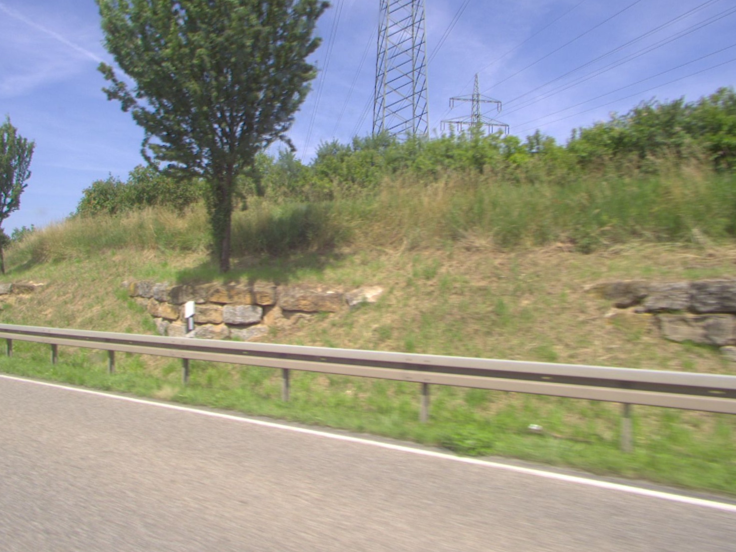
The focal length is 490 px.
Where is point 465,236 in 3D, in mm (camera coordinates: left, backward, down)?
(-2063, -10524, -792)

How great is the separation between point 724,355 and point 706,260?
2095 mm

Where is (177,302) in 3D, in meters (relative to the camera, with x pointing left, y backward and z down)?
(4.21, -10.61, 0.57)

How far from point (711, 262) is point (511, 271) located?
301 cm

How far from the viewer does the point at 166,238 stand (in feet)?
48.3

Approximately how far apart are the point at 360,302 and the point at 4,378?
6.40 m

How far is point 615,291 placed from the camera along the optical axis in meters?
7.54

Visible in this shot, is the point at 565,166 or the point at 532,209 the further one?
the point at 565,166

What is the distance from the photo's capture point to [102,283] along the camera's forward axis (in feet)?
46.8

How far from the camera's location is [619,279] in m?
7.78

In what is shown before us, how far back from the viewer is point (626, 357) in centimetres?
667

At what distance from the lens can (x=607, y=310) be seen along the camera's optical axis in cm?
743

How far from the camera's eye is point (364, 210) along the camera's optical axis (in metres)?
12.4

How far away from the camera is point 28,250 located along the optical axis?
66.5 feet

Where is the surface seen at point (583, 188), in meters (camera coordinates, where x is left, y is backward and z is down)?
(-4.53, -10.62, -1.77)

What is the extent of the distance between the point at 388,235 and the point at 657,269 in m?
5.43

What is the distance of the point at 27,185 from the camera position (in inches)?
727

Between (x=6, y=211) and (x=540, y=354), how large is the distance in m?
19.6

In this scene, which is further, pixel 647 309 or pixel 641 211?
pixel 641 211

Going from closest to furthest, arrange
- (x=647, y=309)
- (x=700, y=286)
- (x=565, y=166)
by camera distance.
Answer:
(x=700, y=286) → (x=647, y=309) → (x=565, y=166)

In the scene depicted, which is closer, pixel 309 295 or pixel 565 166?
pixel 309 295

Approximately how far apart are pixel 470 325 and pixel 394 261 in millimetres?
2898

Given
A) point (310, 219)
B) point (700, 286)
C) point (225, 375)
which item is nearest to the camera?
point (700, 286)
